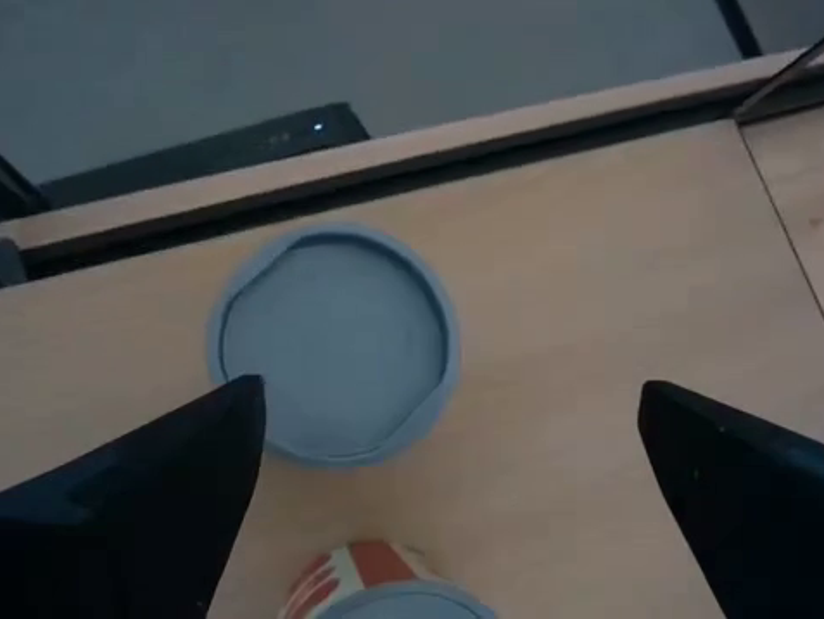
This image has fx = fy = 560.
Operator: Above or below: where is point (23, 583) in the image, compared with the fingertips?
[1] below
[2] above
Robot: [1] below
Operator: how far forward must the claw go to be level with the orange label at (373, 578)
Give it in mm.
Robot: 16 mm
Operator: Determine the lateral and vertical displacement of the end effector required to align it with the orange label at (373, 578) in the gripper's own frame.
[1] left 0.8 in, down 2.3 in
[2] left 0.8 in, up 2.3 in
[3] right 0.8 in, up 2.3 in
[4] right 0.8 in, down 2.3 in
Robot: [1] left 0.8 in, down 2.3 in
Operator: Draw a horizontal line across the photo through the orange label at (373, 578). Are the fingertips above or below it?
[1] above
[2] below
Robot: [1] above
